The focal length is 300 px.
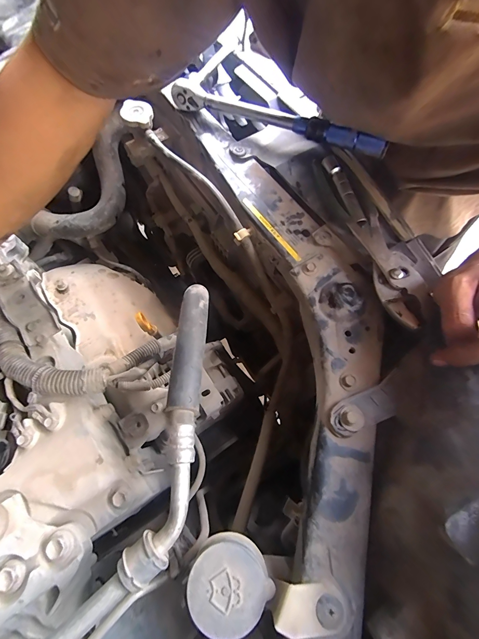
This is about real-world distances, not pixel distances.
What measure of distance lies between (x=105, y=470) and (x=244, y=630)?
0.172 m

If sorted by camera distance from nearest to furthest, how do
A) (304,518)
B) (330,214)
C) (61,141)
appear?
1. (304,518)
2. (61,141)
3. (330,214)

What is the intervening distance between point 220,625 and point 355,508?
13.1 cm

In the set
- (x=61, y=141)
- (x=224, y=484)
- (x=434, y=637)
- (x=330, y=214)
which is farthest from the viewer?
(x=224, y=484)

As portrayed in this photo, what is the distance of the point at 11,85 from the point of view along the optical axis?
0.244m

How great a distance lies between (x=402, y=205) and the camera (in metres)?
0.430

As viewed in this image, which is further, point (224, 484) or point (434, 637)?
point (224, 484)

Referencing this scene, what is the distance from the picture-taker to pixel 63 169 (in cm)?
30.2

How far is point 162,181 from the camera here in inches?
21.14

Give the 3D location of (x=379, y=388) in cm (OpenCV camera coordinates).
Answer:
(12.9, 6.3, 27.6)

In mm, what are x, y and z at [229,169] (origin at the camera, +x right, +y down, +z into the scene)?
(-13, -197, 393)

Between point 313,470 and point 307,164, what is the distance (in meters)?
0.349

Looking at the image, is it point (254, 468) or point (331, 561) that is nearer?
point (331, 561)

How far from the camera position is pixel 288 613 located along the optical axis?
20.8 centimetres

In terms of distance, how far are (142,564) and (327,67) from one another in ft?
1.381

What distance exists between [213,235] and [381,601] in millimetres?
431

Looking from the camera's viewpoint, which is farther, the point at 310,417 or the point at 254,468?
the point at 310,417

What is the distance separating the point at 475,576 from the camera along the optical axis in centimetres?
17.3

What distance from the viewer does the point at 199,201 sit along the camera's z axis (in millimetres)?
481

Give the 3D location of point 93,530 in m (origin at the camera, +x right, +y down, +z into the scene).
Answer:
(-0.139, 0.201, 0.287)

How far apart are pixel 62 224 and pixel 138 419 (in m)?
0.384

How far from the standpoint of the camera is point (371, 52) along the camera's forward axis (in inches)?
8.33

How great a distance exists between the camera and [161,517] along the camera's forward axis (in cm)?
38.7
